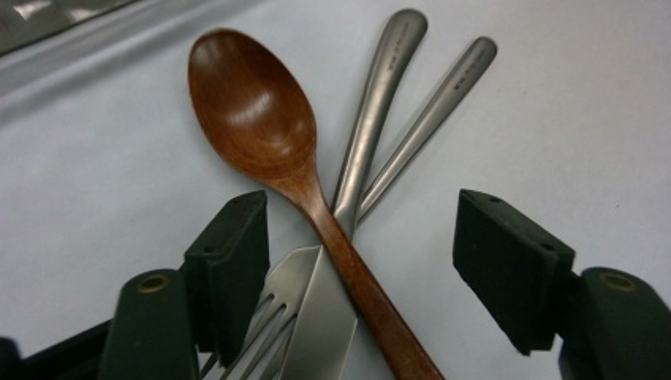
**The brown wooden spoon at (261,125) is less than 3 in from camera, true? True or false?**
false

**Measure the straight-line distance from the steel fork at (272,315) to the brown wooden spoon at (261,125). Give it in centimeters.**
approximately 7 cm

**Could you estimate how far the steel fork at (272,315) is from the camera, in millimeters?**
approximately 123 mm

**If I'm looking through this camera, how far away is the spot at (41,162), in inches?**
approximately 5 in

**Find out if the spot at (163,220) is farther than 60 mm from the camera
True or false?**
true

